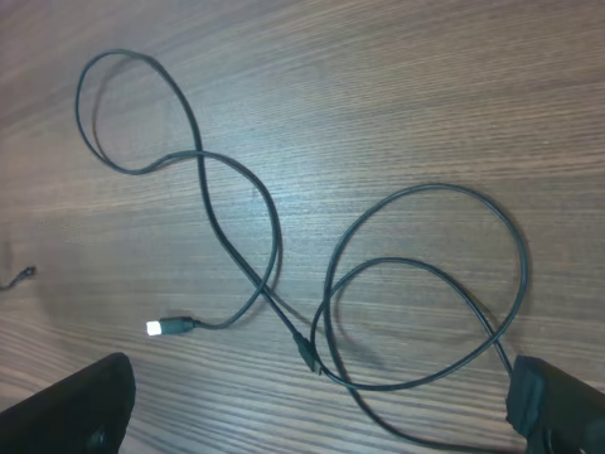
How far in the gripper's pointing direction does the small plug at x=173, y=325 lie beyond the fingertips?
about 227mm
can u tell if the small plug at x=173, y=325 is left or right of gripper
left
